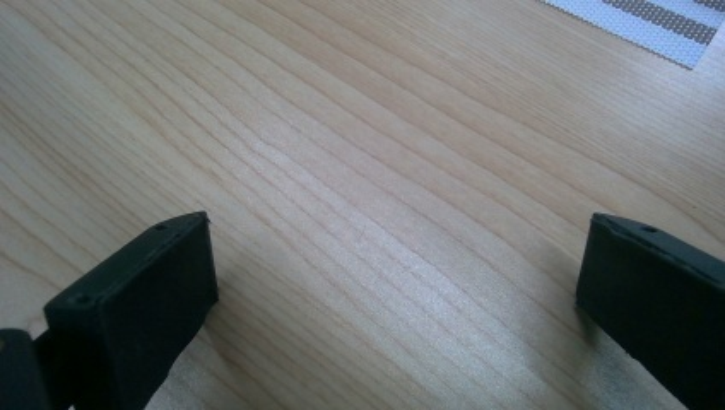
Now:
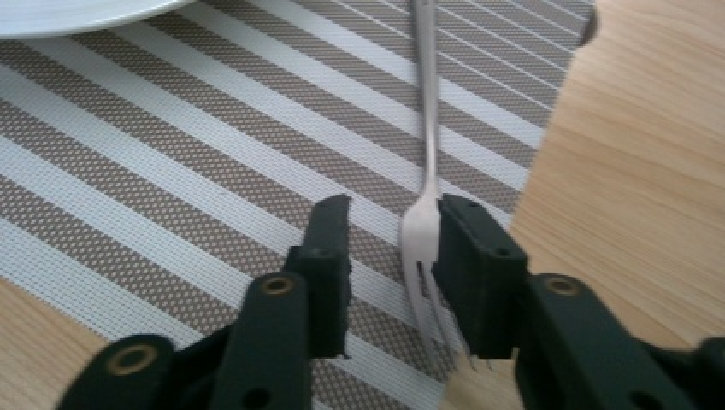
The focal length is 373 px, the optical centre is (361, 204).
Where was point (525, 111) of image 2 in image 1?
out of view
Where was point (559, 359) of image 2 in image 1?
on the gripper
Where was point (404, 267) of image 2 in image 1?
out of view
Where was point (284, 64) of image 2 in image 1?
out of view
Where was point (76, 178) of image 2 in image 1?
out of view
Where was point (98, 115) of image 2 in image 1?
out of view
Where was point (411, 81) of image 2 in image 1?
out of view
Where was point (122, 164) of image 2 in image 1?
out of view
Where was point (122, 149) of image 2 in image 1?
out of view
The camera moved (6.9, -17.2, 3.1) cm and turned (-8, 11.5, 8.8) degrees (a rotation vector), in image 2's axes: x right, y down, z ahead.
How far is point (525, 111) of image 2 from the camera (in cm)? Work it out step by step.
Same point in image 1: out of view, so can't triangulate
Estimated depth ≈ 16.4 cm
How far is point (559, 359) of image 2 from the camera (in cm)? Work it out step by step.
Same point in image 1: it moves with the camera, so can't triangulate
Estimated depth ≈ 5.7 cm
